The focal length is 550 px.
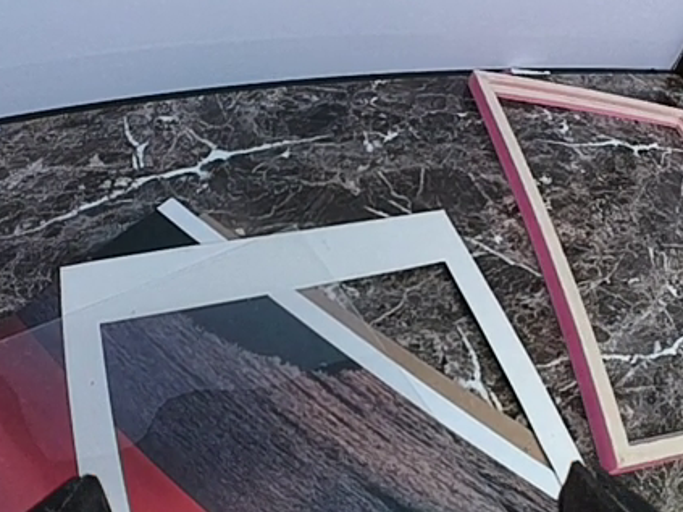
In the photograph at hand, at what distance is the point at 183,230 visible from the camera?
0.396 meters

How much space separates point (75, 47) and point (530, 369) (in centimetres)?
46.3

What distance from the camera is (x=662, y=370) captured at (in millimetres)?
397

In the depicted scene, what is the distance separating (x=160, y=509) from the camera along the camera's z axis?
275mm

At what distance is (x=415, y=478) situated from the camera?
0.314 meters

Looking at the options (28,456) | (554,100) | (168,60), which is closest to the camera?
(28,456)

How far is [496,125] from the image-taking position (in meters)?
0.529

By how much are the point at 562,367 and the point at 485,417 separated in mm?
83

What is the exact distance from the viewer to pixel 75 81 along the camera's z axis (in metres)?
0.460

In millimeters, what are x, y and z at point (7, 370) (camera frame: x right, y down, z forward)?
(-210, 76, 303)

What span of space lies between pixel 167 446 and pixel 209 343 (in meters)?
0.074

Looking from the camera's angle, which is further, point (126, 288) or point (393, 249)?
point (393, 249)

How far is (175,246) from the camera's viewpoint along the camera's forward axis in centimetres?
38.6

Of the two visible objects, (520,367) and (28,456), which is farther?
(520,367)

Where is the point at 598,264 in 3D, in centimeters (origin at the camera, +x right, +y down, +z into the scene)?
(22.7, 1.0, 45.6)

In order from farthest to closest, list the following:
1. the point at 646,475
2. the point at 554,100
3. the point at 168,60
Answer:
1. the point at 554,100
2. the point at 168,60
3. the point at 646,475

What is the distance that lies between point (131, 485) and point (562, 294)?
332 mm

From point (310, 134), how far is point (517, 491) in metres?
0.340

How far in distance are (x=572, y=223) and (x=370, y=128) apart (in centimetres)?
20.9

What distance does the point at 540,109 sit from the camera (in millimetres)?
590

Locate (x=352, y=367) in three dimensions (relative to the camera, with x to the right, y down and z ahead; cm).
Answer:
(0.7, 7.2, 35.3)

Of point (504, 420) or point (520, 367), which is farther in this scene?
point (520, 367)

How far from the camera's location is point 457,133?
0.531 m
